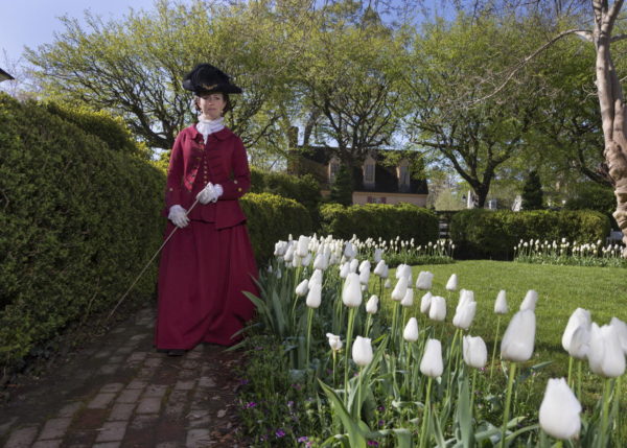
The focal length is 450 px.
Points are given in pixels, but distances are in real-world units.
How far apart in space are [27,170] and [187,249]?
4.42 feet

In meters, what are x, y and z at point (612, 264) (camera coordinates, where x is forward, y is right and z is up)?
(11.96, 8.00, -1.09)

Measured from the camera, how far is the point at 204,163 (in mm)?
3906

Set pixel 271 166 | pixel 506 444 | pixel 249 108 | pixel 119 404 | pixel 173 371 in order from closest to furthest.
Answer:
1. pixel 506 444
2. pixel 119 404
3. pixel 173 371
4. pixel 249 108
5. pixel 271 166

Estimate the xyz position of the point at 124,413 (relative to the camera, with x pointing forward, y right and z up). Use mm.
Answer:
(2727, -1149, -1152)

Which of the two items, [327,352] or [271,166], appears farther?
[271,166]

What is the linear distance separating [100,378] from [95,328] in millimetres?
1361

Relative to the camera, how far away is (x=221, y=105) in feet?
13.1

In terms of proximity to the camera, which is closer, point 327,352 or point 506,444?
point 506,444

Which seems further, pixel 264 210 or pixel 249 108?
pixel 249 108

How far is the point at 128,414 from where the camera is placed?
271 cm

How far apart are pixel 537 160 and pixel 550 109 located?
2700mm

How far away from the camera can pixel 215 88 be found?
12.3 feet

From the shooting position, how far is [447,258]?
13.0 metres

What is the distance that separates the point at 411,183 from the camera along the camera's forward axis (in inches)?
1529

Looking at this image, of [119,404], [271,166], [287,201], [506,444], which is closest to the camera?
[506,444]

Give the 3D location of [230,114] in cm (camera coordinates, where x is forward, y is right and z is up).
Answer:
(2420, -449, 593)

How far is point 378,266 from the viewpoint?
3068mm

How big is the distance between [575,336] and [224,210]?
298 cm

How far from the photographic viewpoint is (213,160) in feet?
12.8

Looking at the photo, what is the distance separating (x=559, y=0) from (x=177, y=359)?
7326 mm

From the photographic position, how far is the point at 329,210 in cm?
1561

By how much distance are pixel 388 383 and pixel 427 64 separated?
2542cm
